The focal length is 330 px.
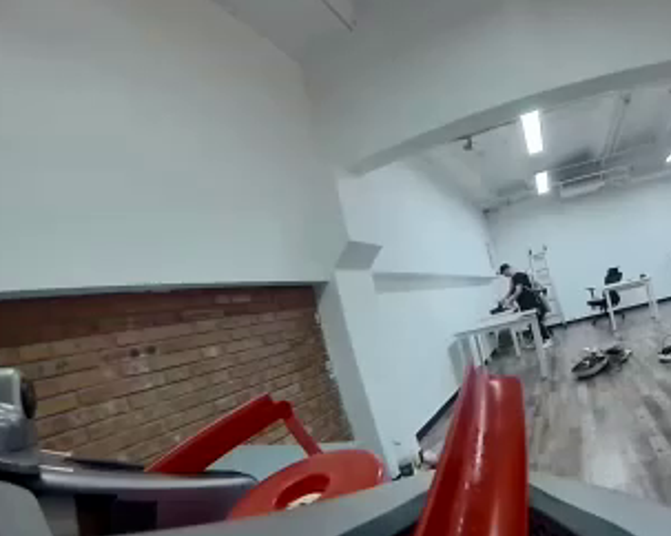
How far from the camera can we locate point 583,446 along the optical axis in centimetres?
139.5

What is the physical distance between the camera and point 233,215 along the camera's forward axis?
1.698 meters

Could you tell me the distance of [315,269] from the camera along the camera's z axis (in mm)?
2062

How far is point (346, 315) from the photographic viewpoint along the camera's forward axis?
2061 millimetres

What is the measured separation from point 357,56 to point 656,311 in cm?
543.2

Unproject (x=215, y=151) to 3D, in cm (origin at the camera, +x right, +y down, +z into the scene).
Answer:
(-59.8, -55.3, 170.4)

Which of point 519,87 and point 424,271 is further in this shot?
point 424,271

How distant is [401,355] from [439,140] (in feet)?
5.689

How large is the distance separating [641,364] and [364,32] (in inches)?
146.90

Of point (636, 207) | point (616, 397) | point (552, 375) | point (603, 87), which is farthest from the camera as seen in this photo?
point (636, 207)

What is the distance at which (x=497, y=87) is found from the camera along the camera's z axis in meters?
1.618

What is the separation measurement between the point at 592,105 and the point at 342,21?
361.2 cm

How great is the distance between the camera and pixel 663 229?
4.093m

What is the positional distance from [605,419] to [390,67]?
2792 millimetres

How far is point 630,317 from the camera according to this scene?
4.128 meters

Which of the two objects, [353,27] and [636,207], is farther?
[636,207]

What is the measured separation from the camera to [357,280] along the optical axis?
225.4 centimetres

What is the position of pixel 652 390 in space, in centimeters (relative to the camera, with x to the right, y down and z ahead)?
(226.2, 91.9, 156.7)

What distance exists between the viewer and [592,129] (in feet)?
13.096

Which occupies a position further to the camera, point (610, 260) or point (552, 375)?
point (610, 260)

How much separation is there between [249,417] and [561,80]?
2028 millimetres

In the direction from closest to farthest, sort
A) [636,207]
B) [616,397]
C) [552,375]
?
1. [616,397]
2. [552,375]
3. [636,207]

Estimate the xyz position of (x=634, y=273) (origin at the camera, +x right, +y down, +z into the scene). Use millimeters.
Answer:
(5393, -41, 4426)
